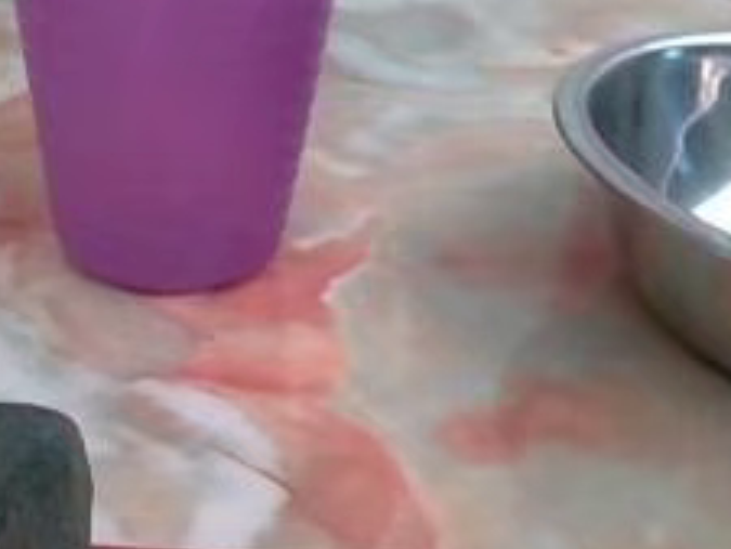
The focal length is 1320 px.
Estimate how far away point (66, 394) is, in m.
0.273
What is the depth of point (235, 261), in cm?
31.2
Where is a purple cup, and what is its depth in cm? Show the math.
Pixel: (134, 37)
Edges: (30, 82), (316, 82)
Span in pixels = 316 - 30 = 286 px
Real span ~ 6.3 cm
Distance from the camera = focal length * real span / span in pixels = 1320 * 6.3 / 286 = 29.1 cm
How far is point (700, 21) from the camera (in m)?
0.548
